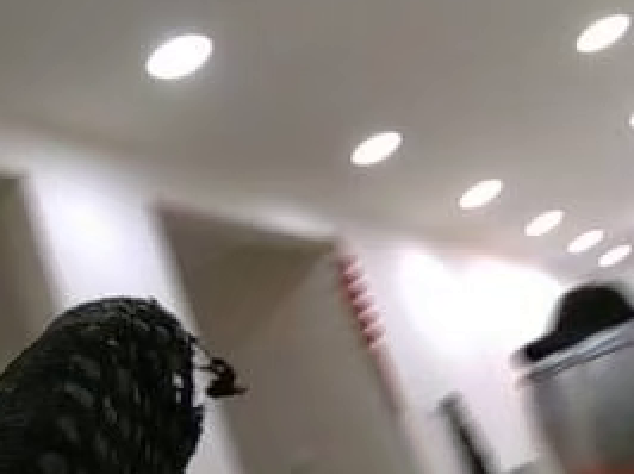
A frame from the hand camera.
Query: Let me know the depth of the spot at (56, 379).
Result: 0.080 meters
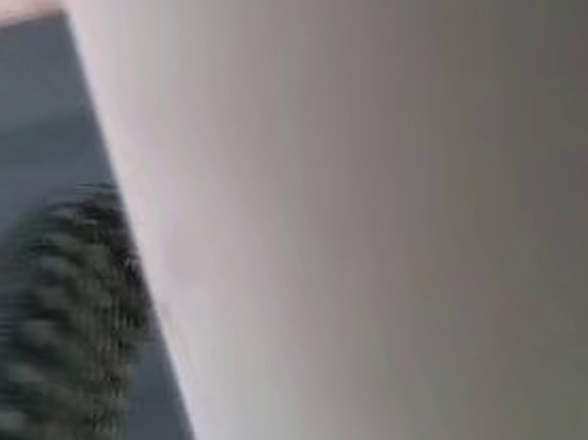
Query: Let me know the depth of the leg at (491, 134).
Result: 0.045 meters
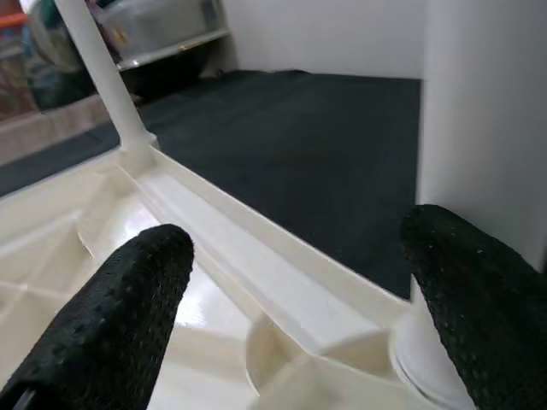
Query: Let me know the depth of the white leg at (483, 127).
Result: 0.082 meters
